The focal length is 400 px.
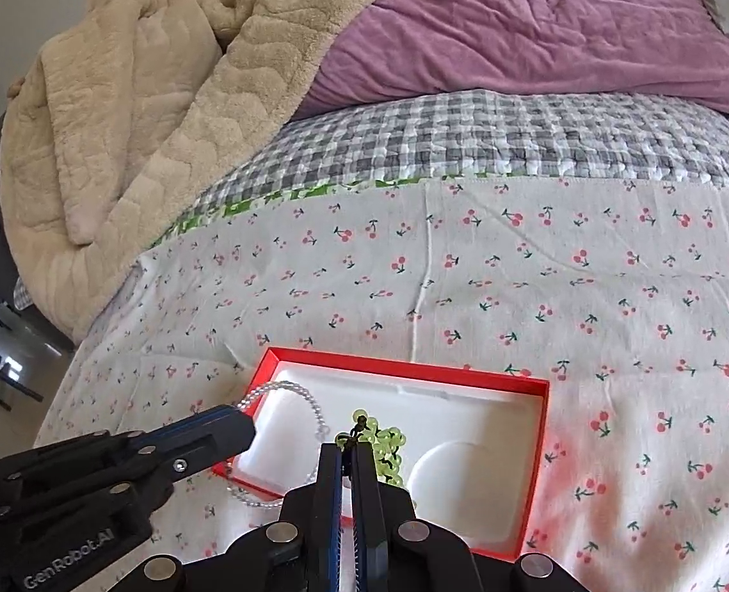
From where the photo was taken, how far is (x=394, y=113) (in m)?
0.458

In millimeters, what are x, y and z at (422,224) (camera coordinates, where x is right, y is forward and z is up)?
(52, 345, 64)

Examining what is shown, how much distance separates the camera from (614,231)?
0.281 meters

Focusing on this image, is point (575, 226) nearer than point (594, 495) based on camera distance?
No

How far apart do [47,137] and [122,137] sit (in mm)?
194

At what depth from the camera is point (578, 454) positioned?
0.642ft

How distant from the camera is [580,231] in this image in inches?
11.50

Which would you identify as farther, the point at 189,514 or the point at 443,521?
the point at 189,514

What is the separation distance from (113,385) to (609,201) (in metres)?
0.541

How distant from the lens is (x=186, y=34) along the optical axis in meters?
0.640

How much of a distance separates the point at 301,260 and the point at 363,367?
0.180 m

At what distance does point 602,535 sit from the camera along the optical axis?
158mm

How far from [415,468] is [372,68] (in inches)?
20.55

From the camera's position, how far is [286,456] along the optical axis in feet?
0.722

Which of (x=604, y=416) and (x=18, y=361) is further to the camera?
(x=18, y=361)

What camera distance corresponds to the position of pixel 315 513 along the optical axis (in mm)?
80

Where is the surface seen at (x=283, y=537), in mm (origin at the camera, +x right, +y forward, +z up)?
(-16, 68, -49)

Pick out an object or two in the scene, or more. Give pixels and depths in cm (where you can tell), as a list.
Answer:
- beige blanket (192, 77): 69.7 cm
- green bead bracelet (389, 445)
